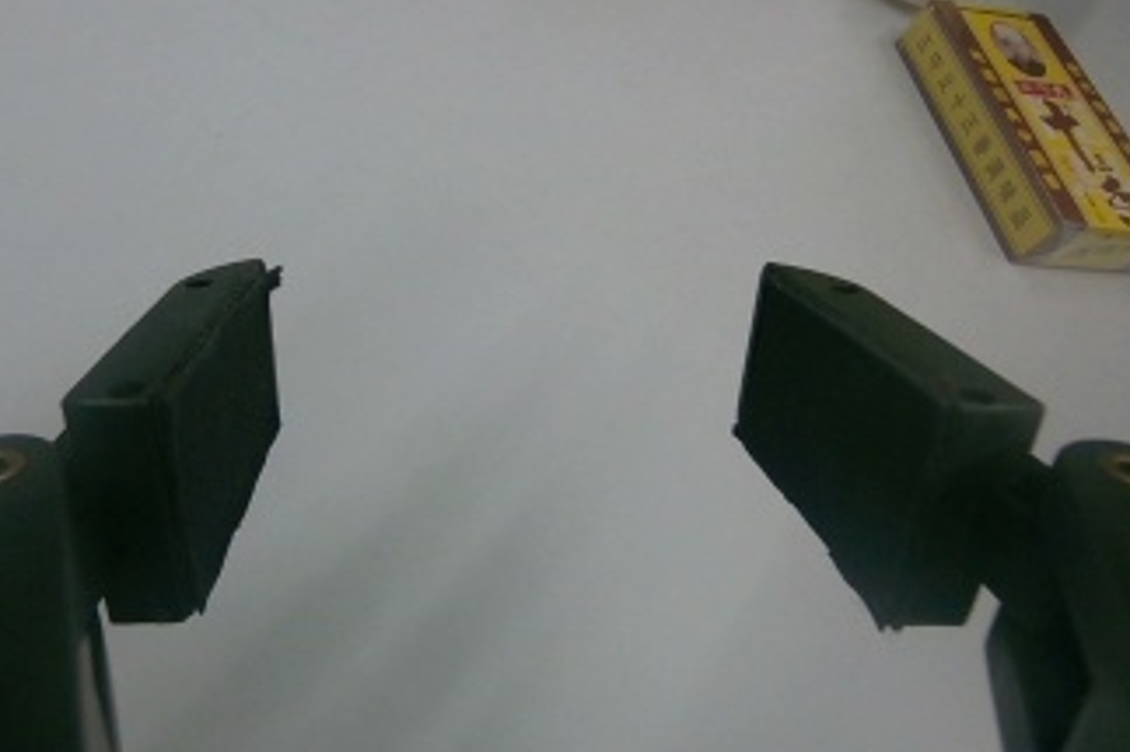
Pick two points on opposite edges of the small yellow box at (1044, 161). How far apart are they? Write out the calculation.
Physical size: about 12.7 cm
Edges: (939, 2), (1115, 267)
Apparent size = sqrt((1115 - 939)^2 + (267 - 2)^2) = 318 px
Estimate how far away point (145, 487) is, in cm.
7.5
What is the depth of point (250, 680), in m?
0.154
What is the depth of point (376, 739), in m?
0.154
